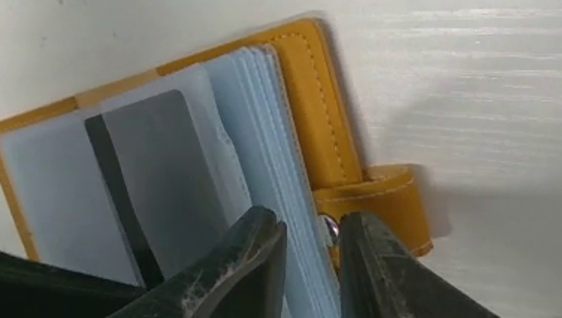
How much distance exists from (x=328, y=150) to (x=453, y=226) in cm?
3.8

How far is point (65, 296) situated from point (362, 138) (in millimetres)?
92

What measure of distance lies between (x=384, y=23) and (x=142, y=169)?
92 mm

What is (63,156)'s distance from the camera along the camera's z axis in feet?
0.767

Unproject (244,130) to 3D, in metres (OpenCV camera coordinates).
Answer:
(-0.010, -0.008, 0.179)

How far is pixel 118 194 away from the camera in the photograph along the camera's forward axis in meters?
0.217

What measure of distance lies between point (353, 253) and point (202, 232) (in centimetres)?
8.5

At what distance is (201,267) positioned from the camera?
10.5cm

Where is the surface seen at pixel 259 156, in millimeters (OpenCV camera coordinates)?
(-6, -1, 179)

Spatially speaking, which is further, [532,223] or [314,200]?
[314,200]

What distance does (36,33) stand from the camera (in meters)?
0.234

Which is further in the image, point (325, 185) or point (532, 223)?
point (325, 185)

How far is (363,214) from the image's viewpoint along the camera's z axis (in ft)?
0.460

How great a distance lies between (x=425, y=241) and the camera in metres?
0.165

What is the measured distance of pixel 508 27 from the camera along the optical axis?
142 mm

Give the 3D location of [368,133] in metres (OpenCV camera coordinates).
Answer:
(0.023, -0.007, 0.170)

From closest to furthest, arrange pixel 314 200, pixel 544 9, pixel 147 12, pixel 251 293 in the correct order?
pixel 251 293, pixel 544 9, pixel 314 200, pixel 147 12

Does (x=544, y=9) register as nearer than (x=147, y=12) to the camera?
Yes

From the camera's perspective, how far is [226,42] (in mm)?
187

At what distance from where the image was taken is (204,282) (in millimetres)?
98

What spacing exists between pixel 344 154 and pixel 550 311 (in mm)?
65

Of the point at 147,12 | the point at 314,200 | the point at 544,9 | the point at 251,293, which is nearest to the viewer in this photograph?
the point at 251,293
